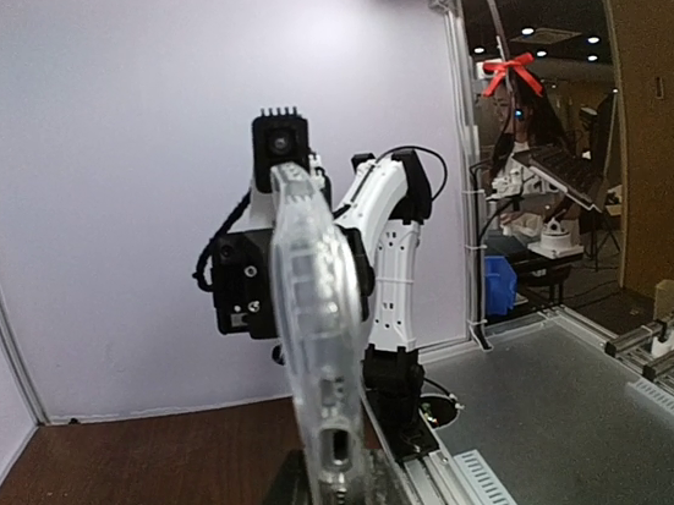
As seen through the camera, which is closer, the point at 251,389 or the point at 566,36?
the point at 251,389

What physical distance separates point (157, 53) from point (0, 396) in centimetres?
75.9

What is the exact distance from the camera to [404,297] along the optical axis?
585mm

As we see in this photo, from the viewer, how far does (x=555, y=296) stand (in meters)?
1.701

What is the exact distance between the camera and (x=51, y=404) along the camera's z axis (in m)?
0.747

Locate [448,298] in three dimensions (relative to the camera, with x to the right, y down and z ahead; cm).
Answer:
(23.6, 9.8, 84.8)

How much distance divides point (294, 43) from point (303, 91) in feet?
0.306

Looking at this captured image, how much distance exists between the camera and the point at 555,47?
3.421m

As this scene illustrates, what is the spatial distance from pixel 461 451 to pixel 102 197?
2.480 ft

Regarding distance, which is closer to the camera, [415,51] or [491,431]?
[491,431]

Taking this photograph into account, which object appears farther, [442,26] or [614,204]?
[614,204]

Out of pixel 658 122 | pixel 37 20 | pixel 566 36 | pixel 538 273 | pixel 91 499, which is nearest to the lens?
pixel 91 499

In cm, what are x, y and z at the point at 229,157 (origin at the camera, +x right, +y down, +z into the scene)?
(-19.3, -17.1, 70.9)

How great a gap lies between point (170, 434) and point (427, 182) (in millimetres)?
623

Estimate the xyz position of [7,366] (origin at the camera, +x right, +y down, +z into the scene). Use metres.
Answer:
(-0.716, 0.247, 0.676)

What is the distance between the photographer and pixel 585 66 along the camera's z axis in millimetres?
3466

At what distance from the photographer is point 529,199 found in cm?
81.7

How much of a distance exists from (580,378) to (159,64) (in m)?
0.966

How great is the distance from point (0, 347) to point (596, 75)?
4933 millimetres

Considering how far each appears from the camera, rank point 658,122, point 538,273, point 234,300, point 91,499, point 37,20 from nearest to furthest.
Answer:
1. point 234,300
2. point 91,499
3. point 37,20
4. point 538,273
5. point 658,122

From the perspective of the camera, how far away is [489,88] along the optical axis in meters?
0.581

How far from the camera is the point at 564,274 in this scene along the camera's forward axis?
1.538 m

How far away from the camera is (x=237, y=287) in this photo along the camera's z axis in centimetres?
25.8
